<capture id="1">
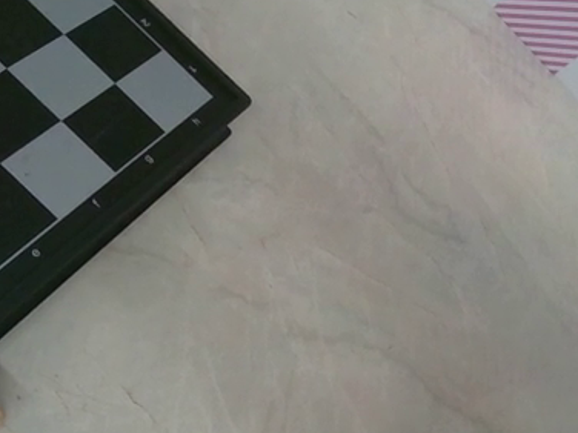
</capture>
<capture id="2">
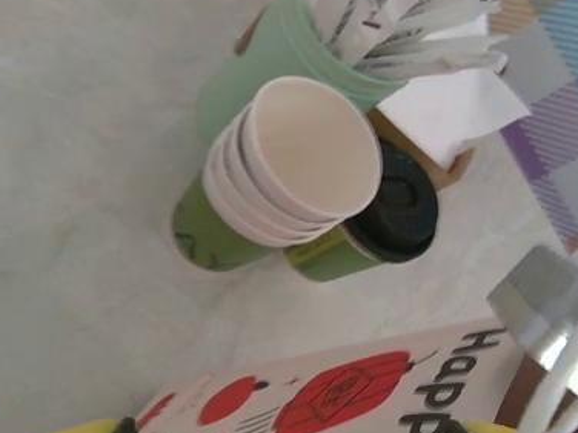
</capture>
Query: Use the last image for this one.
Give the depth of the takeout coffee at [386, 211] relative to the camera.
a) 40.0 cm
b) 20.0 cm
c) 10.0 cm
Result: a
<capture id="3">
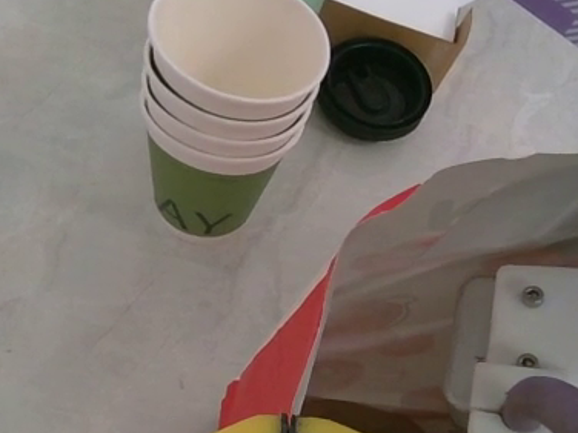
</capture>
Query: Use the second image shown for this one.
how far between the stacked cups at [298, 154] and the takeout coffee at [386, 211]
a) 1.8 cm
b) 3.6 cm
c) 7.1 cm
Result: c
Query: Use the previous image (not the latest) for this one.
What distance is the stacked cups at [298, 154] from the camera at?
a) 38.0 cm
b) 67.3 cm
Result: a
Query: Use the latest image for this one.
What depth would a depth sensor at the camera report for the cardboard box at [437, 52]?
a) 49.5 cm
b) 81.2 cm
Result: a
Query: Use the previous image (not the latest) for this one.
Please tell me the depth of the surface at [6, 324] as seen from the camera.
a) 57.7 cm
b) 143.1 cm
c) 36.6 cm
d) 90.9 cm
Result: c
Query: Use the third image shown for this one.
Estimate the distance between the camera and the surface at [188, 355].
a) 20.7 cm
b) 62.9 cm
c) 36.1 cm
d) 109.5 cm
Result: c
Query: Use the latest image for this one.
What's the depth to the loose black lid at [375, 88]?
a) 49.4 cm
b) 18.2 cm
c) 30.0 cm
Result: a
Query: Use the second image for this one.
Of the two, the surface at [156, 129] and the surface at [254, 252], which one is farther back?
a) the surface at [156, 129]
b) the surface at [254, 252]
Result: a
